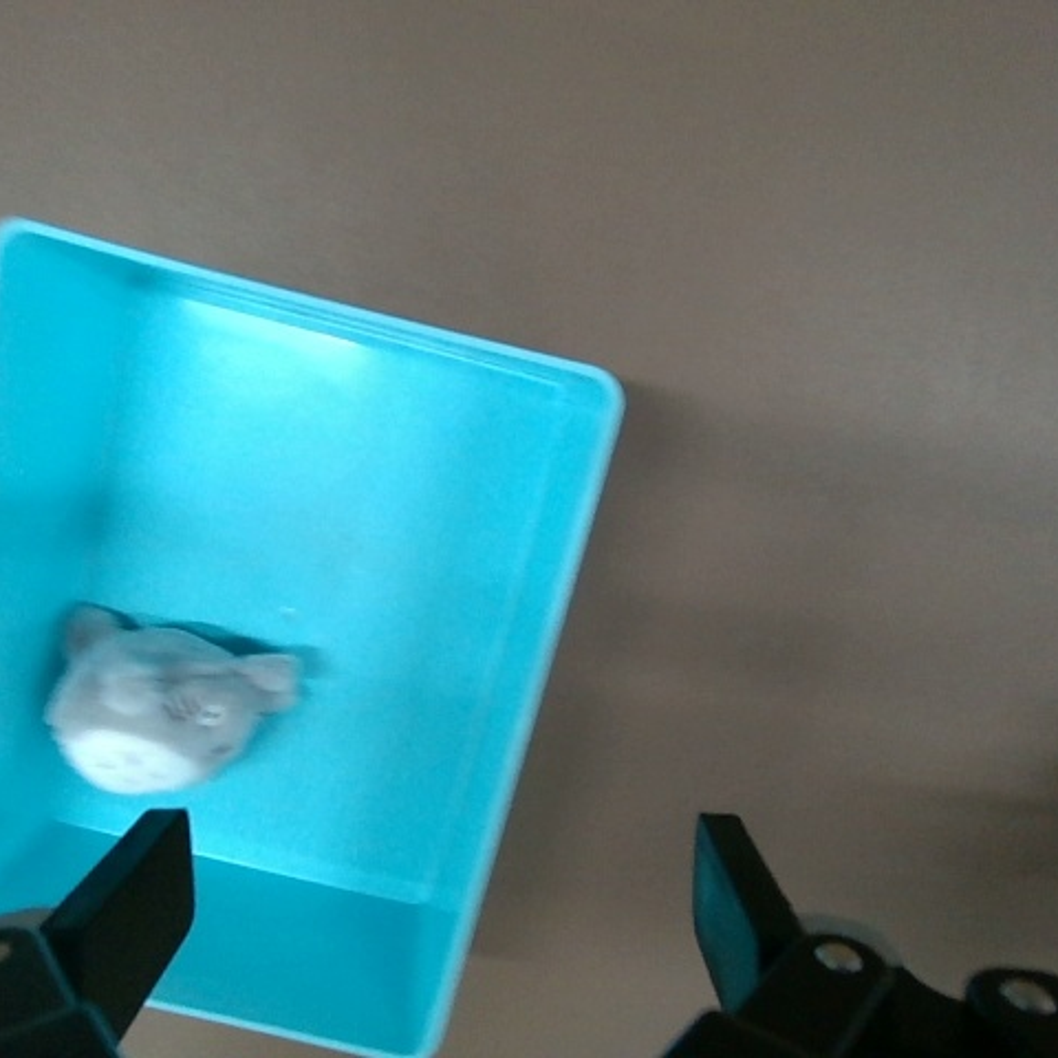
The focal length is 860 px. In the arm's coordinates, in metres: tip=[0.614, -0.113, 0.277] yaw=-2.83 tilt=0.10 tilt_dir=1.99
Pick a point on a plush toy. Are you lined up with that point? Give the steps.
Plush toy: at (159, 704)
Spot straight below the gripper: (470, 560)
Error right in the image ≈ -0.140 m
Error up in the image ≈ -0.049 m
Image right, in the arm's axes = (cos(yaw), sin(yaw)) = (cos(-2.83), sin(-2.83)) = (-0.952, -0.307)
Image up, in the arm's axes = (-sin(yaw), cos(yaw)) = (0.307, -0.952)
Move = error right · image right + error up · image up = -0.140 · (-0.952, -0.307) + (-0.049) · (0.307, -0.952) = (0.118, 0.090) m
Target = tip + move = (0.614, -0.113) + (0.118, 0.090) = (0.732, -0.023) m
Length of the move = √(0.118² + 0.090²) = 0.148 m
Lined up (within 0.02 m)? 0.148 ≥ 0.02, so no
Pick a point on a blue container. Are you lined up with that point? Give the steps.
Blue container: at (344, 483)
Spot straight below the gripper: (470, 560)
Error right in the image ≈ -0.062 m
Error up in the image ≈ 0.041 m
Image right, in the arm's axes = (cos(yaw), sin(yaw)) = (cos(-2.83), sin(-2.83)) = (-0.952, -0.307)
Image up, in the arm's axes = (-sin(yaw), cos(yaw)) = (0.307, -0.952)
Move = error right · image right + error up · image up = -0.062 · (-0.952, -0.307) + 0.041 · (0.307, -0.952) = (0.072, -0.020) m
Target = tip + move = (0.614, -0.113) + (0.072, -0.020) = (0.686, -0.133) m
Length of the move = √(0.072² + (-0.020)²) = 0.075 m
Lined up (within 0.02 m)? 0.075 ≥ 0.02, so no
